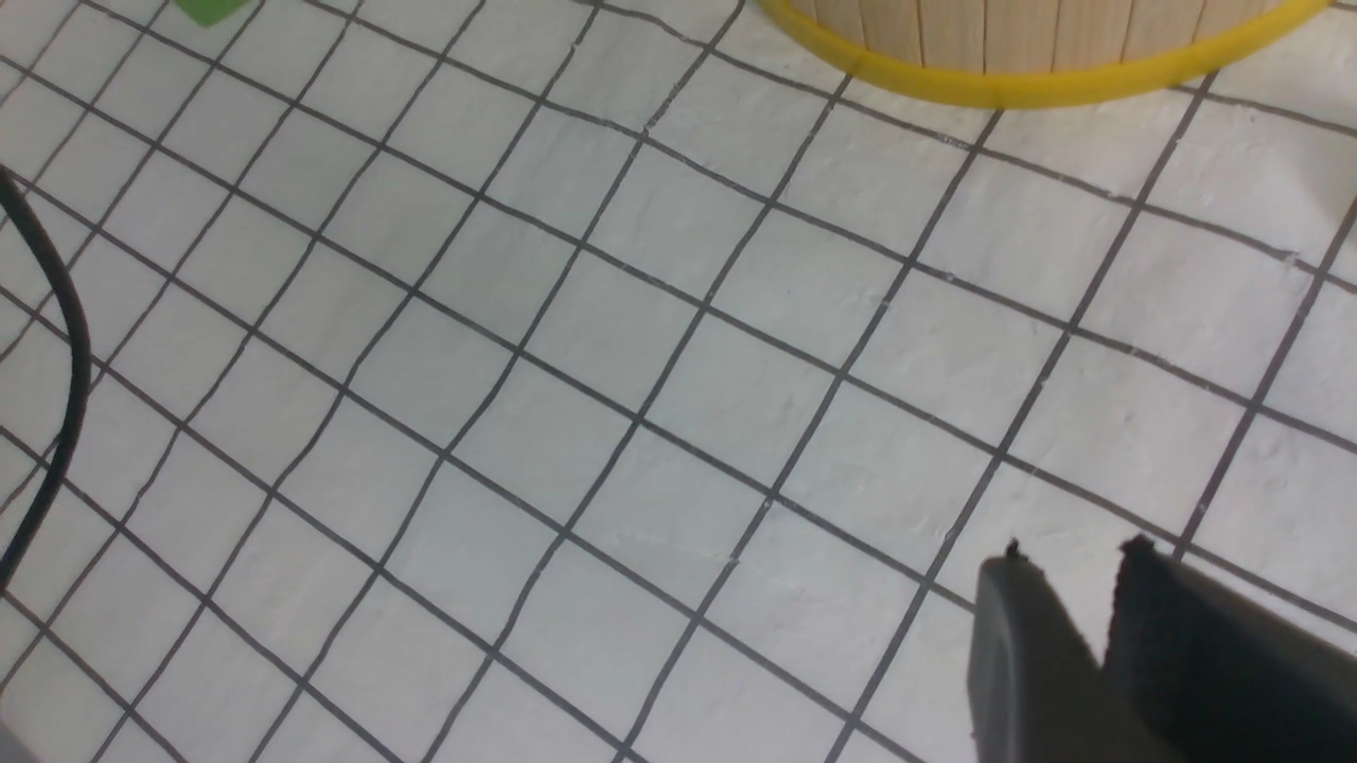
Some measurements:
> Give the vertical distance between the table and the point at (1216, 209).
around 0.0 centimetres
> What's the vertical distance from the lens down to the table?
around 26.4 centimetres
